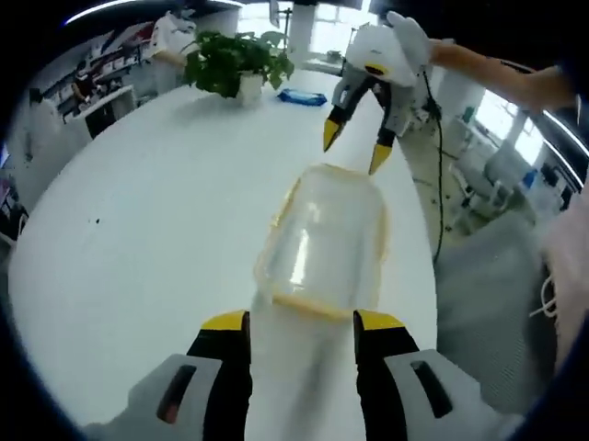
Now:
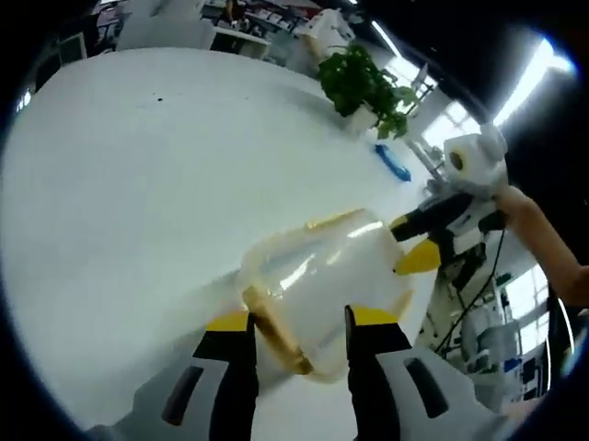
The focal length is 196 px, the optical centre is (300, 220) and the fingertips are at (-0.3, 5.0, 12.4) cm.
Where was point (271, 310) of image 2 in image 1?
[299, 302]
